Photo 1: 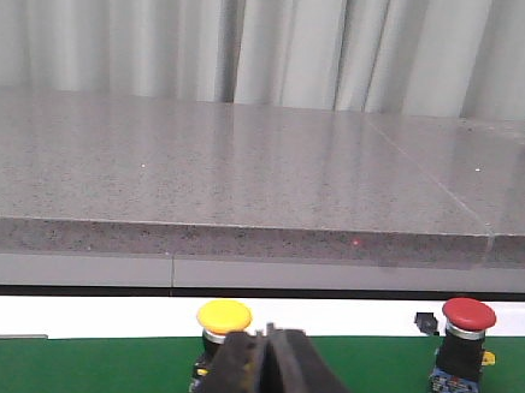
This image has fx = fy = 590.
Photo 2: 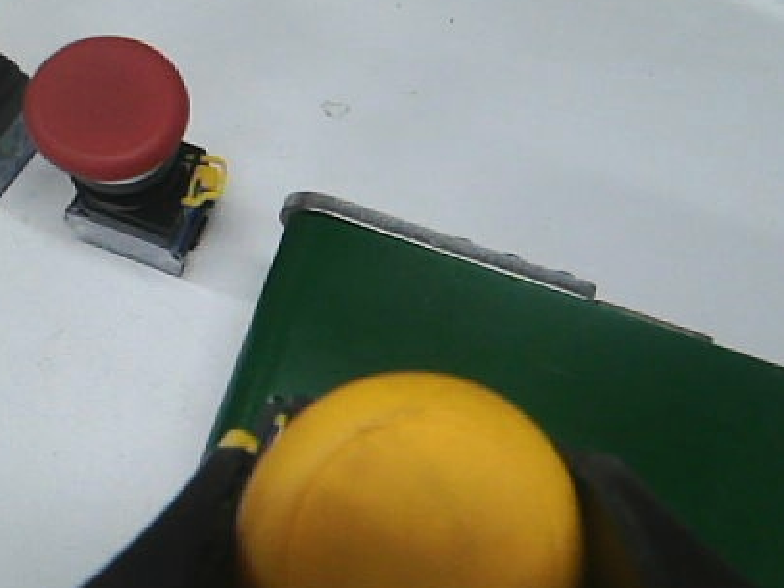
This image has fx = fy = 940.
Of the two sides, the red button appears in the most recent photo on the left.
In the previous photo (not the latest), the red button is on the right.
